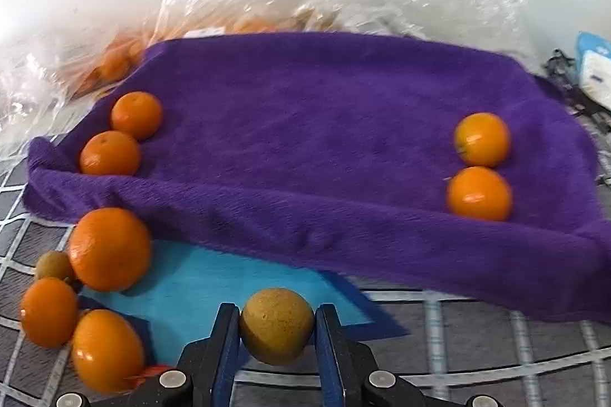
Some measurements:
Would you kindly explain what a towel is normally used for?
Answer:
A towel is normally used for drying or wiping things.
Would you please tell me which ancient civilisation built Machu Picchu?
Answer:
The Inca civilisation.
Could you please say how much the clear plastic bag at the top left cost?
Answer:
I'm sorry, but I can't tell its cost from the photo.
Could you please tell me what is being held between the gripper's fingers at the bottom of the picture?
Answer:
It is a round, yellow-brown object that looks like a fruit.
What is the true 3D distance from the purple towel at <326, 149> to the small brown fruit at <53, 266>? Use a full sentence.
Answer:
Going straight from the purple towel at <326, 149> to the small brown fruit at <53, 266> covers 173mm.
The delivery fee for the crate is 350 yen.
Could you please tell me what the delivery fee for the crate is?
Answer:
It is 350 yen.
